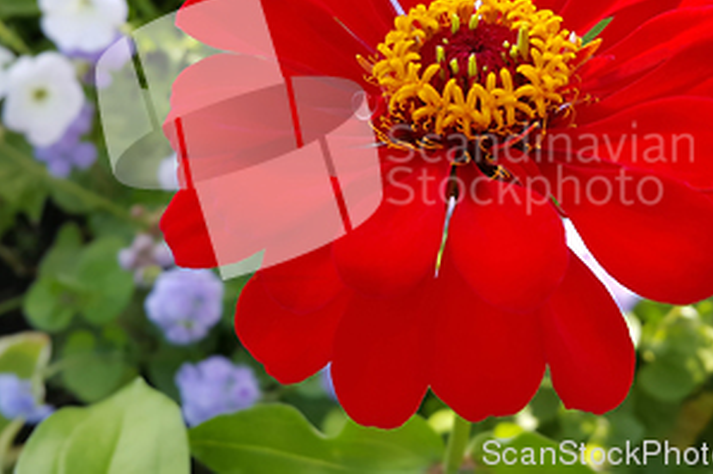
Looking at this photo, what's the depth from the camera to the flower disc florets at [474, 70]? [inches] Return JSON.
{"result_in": 5.4}
